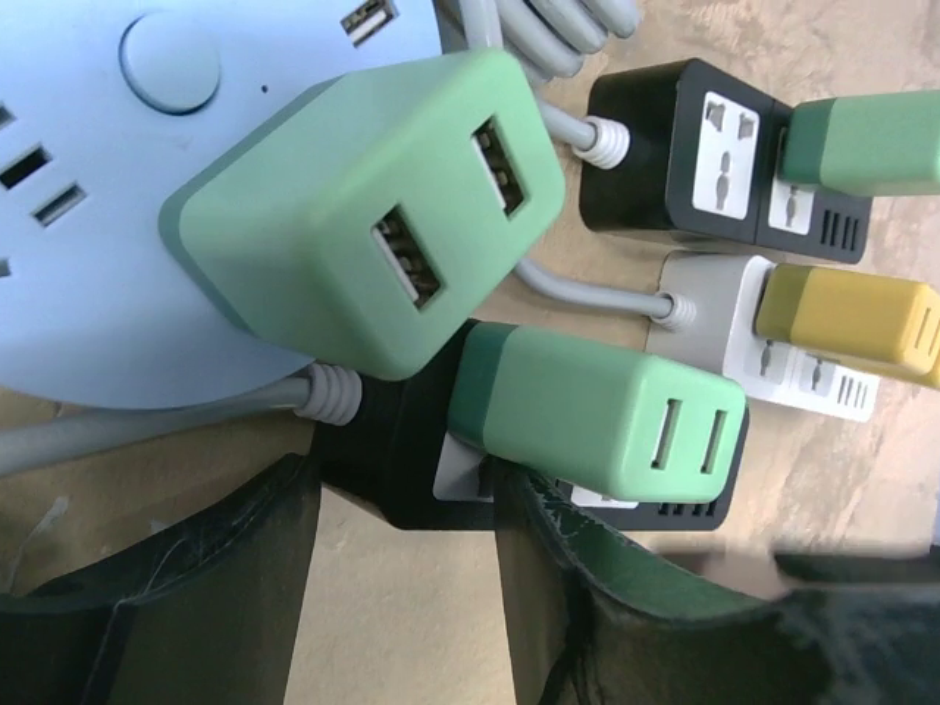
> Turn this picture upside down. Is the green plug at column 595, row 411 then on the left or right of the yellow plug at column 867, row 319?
right
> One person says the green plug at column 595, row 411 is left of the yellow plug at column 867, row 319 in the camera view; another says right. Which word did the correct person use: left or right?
left
